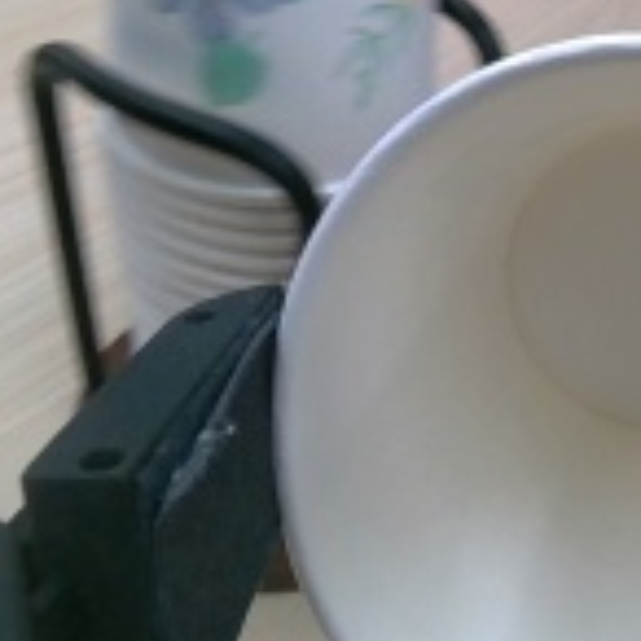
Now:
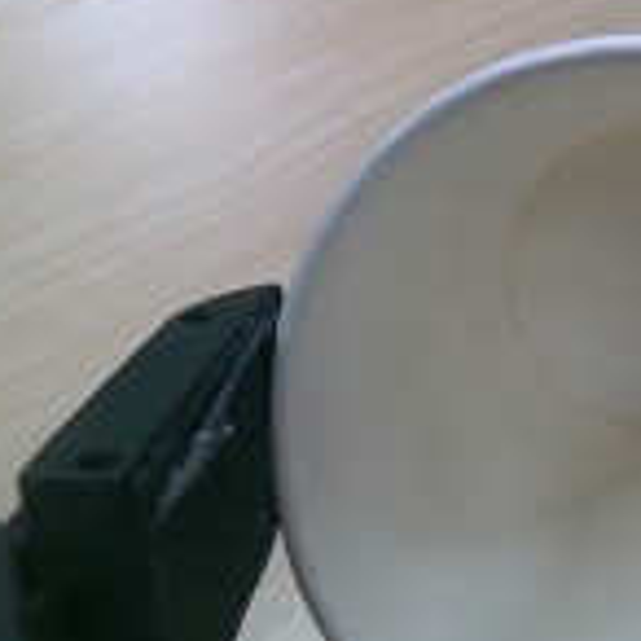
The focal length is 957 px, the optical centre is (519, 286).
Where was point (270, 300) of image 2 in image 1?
on the gripper
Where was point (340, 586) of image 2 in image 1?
moved
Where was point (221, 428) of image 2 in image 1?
on the gripper
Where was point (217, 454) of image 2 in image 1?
on the gripper
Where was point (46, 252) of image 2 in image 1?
out of view
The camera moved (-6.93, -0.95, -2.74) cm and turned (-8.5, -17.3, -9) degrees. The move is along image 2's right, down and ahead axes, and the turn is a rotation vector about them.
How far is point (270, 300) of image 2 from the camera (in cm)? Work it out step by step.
Same point in image 1: it moves with the camera, so can't triangulate
Estimated depth: about 9.3 cm
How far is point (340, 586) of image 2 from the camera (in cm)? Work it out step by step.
Same point in image 1: it moved, so can't triangulate
Estimated depth: about 8.8 cm
